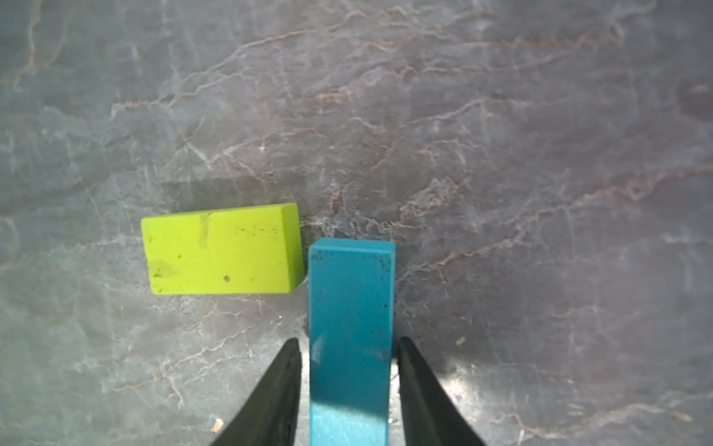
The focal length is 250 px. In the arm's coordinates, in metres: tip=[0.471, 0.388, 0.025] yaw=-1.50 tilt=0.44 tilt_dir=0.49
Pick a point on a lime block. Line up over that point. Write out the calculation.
Lime block: pixel (222, 251)
Going straight down, the gripper lands at: (352, 358)
Error right in the picture ≈ -0.047 m
Error up in the picture ≈ 0.038 m
Picture right, in the arm's axes = (cos(yaw), sin(yaw)) = (cos(-1.50), sin(-1.50)) = (0.071, -0.997)
Picture up, in the arm's axes = (-sin(yaw), cos(yaw)) = (0.997, 0.071)
Move = error right × picture right + error up × picture up = -0.047 × (0.071, -0.997) + 0.038 × (0.997, 0.071) = (0.035, 0.050) m
Goal = tip + move = (0.471, 0.388) + (0.035, 0.050) = (0.506, 0.438) m
Distance to move = √(0.035² + 0.050²) = 0.061 m
Lined up before moving (within 0.02 m)? 0.061 ≥ 0.02, so no
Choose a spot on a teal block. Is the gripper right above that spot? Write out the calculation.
Teal block: pixel (350, 309)
Going straight down, the gripper lands at: (352, 358)
Error right in the picture ≈ 0.002 m
Error up in the picture ≈ 0.022 m
Picture right, in the arm's axes = (cos(yaw), sin(yaw)) = (cos(-1.50), sin(-1.50)) = (0.071, -0.997)
Picture up, in the arm's axes = (-sin(yaw), cos(yaw)) = (0.997, 0.071)
Move = error right × picture right + error up × picture up = 0.002 × (0.071, -0.997) + 0.022 × (0.997, 0.071) = (0.022, 0.000) m
Goal = tip + move = (0.471, 0.388) + (0.022, 0.000) = (0.493, 0.388) m
Distance to move = √(0.022² + 0.000²) = 0.022 m
Lined up (within 0.02 m)? 0.022 ≥ 0.02, so no
